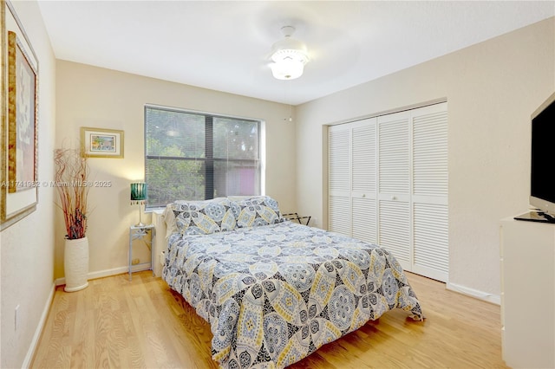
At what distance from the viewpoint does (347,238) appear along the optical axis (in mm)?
2510

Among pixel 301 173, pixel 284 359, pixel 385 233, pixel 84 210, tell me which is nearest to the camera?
pixel 284 359

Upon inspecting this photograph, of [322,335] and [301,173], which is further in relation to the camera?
[301,173]

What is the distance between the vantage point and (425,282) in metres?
3.03

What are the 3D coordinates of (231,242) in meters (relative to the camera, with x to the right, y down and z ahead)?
(-0.43, 0.54, 2.51)

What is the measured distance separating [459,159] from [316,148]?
2.08m

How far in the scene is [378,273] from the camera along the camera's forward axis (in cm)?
215

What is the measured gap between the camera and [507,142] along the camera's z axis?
94.4 inches

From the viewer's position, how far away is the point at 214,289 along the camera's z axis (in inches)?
68.8

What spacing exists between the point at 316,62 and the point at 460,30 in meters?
1.33

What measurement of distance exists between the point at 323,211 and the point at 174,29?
3124 millimetres

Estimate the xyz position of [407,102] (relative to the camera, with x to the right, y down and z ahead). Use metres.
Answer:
(1.52, -0.96, 3.15)

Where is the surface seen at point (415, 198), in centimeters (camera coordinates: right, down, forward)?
(166, 17, 323)

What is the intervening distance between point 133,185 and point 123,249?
820 mm

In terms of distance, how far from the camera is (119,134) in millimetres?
3221

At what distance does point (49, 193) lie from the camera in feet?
8.42

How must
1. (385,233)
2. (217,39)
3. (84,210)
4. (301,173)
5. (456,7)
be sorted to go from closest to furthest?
(456,7) → (217,39) → (84,210) → (385,233) → (301,173)

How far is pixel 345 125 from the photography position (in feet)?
13.4

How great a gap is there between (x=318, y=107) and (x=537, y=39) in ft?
8.46

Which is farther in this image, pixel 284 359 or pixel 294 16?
pixel 294 16

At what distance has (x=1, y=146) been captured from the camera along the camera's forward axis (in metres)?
1.20

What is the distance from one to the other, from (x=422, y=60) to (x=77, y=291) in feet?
14.4
